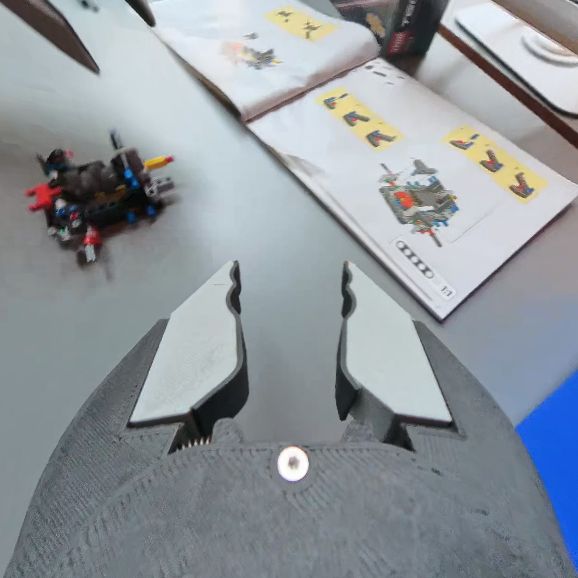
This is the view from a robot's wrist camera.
1. distance from point (501, 442) to point (216, 96) (cm)?
Around 35.9cm.
2. What's the depth of point (257, 79) in this frame (cm)?
Point (257, 79) sits about 27.2cm away.
3. Estimate the true distance between point (498, 310) and point (179, 286). Answer in cm.
25.0cm
